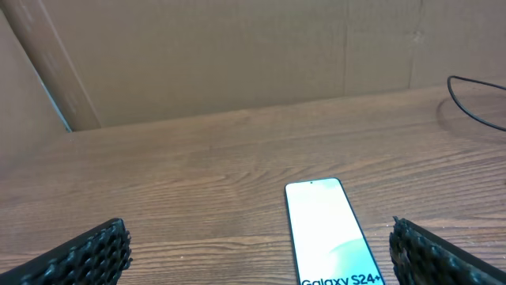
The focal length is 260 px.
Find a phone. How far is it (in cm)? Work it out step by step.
Pixel: (334, 258)
Endpoints: (292, 240), (360, 230)
Apparent size = √((360 - 292)² + (240 - 230)²) = 69 px
Actual size ≈ 7.3 cm
Depth = focal length × actual size / apparent size = 260 × 7.3 / 69 = 27.5 cm
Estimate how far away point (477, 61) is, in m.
0.549
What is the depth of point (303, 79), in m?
0.589
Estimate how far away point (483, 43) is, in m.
0.532
